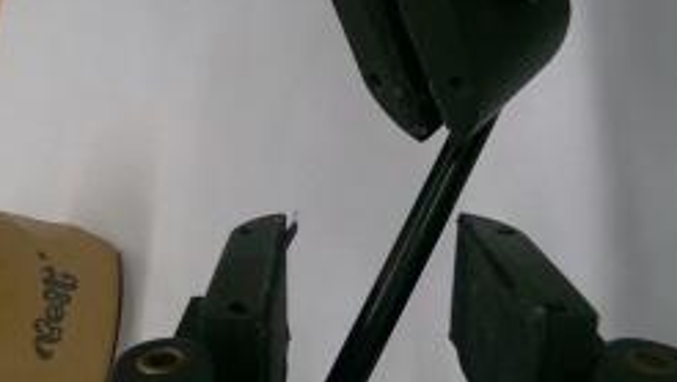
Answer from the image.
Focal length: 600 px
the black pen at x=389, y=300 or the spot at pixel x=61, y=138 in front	The black pen at x=389, y=300
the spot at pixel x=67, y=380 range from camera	21.5 cm
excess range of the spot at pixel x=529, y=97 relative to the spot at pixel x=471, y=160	7.1 cm
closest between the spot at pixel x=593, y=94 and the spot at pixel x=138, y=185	The spot at pixel x=593, y=94
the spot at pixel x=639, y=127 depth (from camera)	14.7 cm
